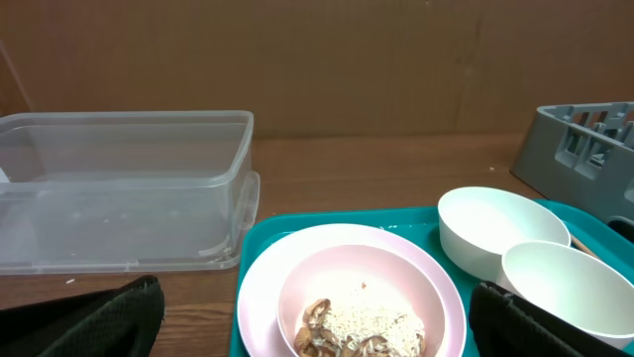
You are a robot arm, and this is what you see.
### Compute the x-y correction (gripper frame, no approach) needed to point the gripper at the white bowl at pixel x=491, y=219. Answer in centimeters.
right by 20.1 cm, down by 13.3 cm

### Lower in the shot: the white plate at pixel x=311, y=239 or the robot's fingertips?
the robot's fingertips

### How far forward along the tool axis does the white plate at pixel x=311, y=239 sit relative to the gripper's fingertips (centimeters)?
20.6 cm

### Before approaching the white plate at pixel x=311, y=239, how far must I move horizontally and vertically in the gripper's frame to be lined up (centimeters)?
left by 0.7 cm, down by 13.4 cm

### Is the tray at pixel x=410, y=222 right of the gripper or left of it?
right

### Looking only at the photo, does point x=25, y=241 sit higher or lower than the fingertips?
higher

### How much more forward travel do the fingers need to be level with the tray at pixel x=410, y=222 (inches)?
10.2 in

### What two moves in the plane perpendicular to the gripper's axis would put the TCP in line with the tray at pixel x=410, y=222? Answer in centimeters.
right by 11.3 cm, down by 14.7 cm

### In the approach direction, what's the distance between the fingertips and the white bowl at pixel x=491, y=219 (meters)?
0.242 m

